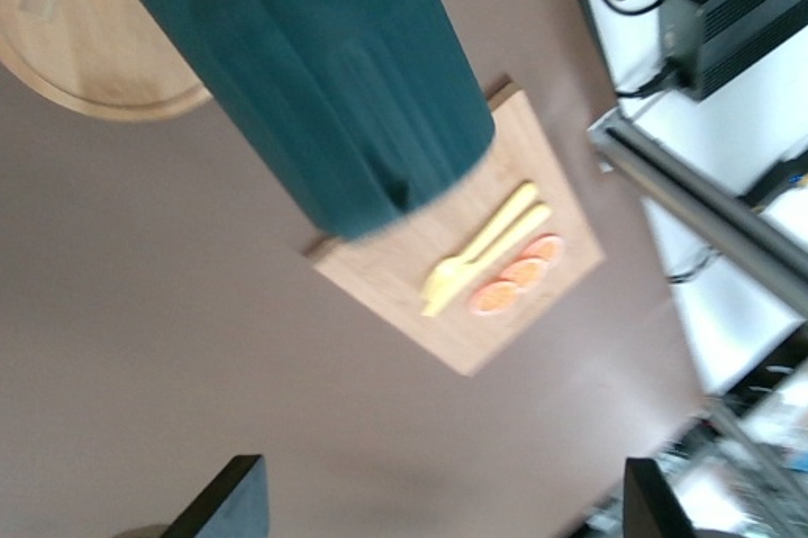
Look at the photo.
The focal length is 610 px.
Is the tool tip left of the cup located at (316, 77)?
no
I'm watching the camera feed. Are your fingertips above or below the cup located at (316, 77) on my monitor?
below
